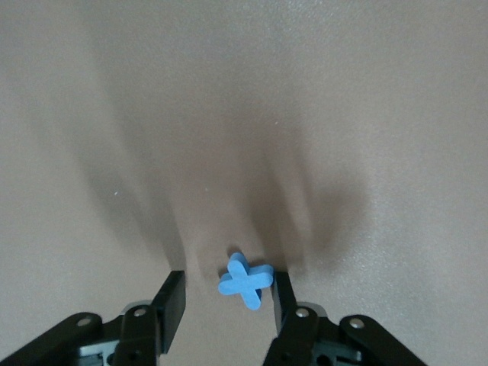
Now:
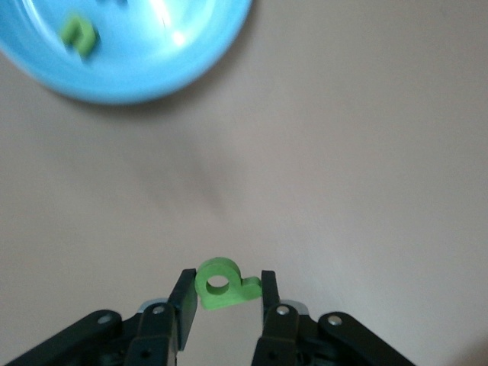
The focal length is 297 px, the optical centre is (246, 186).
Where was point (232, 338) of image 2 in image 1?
[220, 169]
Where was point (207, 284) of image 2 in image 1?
moved
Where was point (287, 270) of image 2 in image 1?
[353, 66]
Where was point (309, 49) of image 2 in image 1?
out of view
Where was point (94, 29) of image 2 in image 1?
out of view
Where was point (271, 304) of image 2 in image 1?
on the gripper
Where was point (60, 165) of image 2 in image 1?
out of view
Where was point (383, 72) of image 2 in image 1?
out of view
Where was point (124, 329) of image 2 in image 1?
on the gripper
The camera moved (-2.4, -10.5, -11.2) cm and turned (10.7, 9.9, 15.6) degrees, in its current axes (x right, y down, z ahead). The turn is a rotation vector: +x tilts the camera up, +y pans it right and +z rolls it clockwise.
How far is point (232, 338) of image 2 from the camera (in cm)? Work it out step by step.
Match in image 1: (220, 169)
Lens distortion: small
With the camera's turn undone = (220, 169) rotated by (-10.7, -9.9, -15.6) degrees = (171, 240)
Parallax in y = 240 - 338 = -98 px
Pixels from centre = 240 - 186 = 54 px
Depth = (focal length × move down - pixels from centre × move ahead) / parallax = (297 × (-10.5) - 54 × (-11.2)) / (-98) = (-3118.5 - (-604.8)) / (-98) = -2513.7 / (-98) = 25.6 cm
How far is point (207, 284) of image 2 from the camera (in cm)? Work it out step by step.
Match in image 1: it moved, so can't triangulate
Depth ≈ 15.1 cm
